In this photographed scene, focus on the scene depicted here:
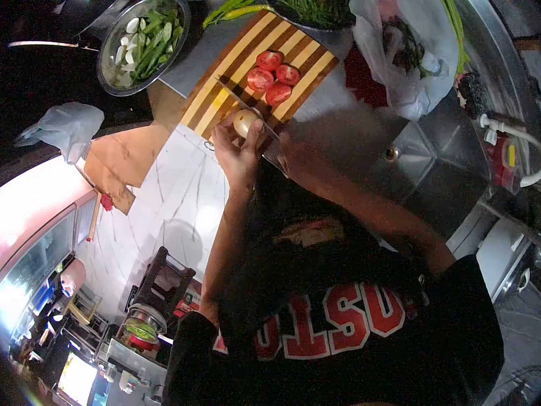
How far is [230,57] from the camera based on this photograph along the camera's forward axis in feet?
1.092

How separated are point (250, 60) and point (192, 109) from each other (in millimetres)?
152

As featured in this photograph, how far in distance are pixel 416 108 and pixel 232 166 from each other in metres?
0.377

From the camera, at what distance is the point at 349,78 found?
362 mm

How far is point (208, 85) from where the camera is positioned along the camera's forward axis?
35.2cm

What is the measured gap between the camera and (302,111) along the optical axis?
0.385 metres

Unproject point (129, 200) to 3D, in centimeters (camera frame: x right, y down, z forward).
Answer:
(-105.2, -2.0, 128.4)

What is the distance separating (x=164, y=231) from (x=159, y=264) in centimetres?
26.3

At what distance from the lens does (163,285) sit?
1.388 meters

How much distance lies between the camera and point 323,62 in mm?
336

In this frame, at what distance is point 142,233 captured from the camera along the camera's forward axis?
139.5cm

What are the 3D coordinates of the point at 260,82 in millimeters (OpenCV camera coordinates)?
(-22, -221, 338)

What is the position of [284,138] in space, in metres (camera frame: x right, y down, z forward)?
(0.024, -0.113, 0.352)

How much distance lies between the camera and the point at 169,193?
1.292m

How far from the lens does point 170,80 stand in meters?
0.351
